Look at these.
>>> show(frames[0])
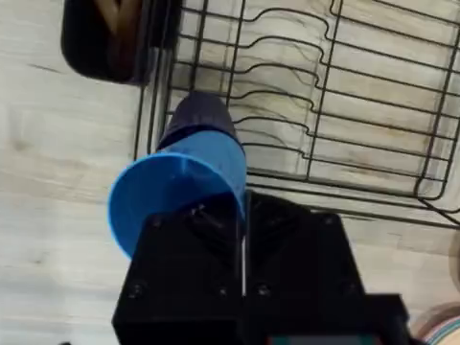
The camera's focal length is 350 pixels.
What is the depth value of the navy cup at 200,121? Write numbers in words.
Two hundred sixty-five millimetres
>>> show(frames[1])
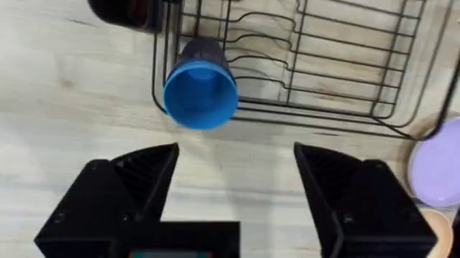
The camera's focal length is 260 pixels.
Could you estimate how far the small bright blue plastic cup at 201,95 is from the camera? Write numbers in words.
Three hundred thirty-two millimetres
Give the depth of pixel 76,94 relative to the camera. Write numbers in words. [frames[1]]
Three hundred sixty-nine millimetres
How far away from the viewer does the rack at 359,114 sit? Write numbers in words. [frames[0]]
Four hundred twenty-nine millimetres
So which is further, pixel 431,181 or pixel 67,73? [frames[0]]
Pixel 431,181
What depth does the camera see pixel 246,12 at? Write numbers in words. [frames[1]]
Three hundred seventy-eight millimetres
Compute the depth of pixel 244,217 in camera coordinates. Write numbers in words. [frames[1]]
Four hundred sixty-four millimetres
